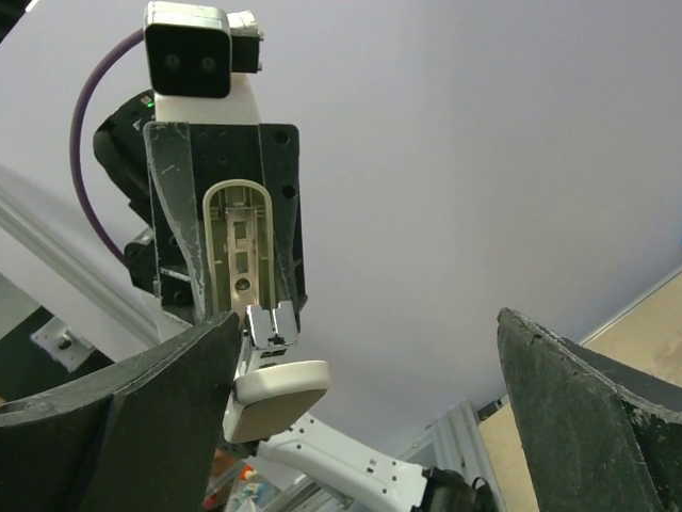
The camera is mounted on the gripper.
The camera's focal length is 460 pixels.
Let me know the depth of the open lid at <239, 251>.
approximately 20.2 cm
Looking at this photo, what's the depth of the spot at <168, 450>?
approximately 9.9 cm
Estimate the depth separation of the spot at <306, 458> relative to the spot at <565, 454>.
approximately 43.6 cm
